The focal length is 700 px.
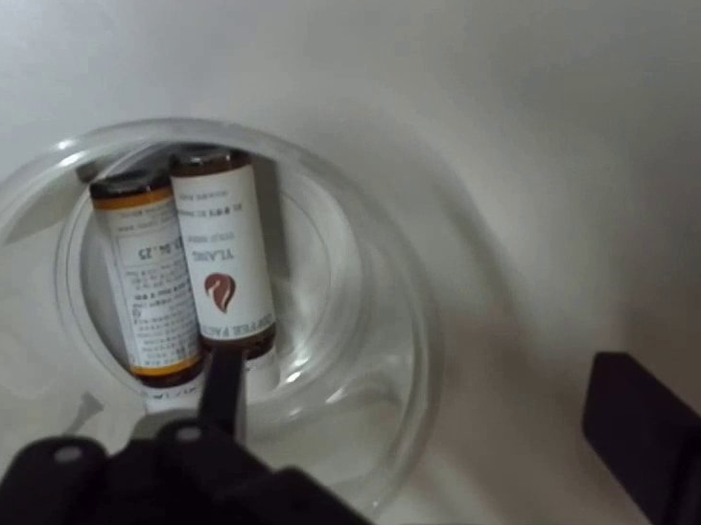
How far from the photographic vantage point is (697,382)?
261mm

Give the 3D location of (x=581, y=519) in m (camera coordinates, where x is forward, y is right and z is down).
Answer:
(0.277, 0.089, 0.100)

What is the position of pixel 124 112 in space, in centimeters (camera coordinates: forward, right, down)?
(21.2, -6.9, -4.6)

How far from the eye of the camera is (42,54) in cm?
20.4

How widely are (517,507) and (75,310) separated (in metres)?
0.18

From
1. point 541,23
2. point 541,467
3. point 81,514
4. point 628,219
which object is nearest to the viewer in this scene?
point 81,514

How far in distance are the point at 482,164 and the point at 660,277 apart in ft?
0.24

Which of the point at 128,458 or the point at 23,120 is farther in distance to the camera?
the point at 23,120

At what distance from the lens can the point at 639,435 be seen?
14.3cm

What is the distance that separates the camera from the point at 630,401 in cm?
14.7

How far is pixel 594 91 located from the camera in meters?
0.23

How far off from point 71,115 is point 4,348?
82mm

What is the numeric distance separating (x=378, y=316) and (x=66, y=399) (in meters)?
0.11

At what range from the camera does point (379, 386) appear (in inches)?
9.84

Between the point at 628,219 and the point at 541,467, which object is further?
the point at 541,467

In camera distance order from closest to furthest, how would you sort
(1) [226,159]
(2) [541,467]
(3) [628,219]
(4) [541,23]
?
(1) [226,159] < (4) [541,23] < (3) [628,219] < (2) [541,467]

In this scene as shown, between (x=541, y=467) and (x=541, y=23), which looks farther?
(x=541, y=467)

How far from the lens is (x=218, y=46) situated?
0.686ft

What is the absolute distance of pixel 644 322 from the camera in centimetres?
25.2

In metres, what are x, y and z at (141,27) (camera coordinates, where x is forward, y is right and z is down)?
(0.205, -0.061, -0.069)

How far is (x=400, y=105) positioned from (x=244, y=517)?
0.16 metres

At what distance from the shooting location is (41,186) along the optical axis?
21.6cm

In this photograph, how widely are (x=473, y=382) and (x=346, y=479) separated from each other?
6.0 cm
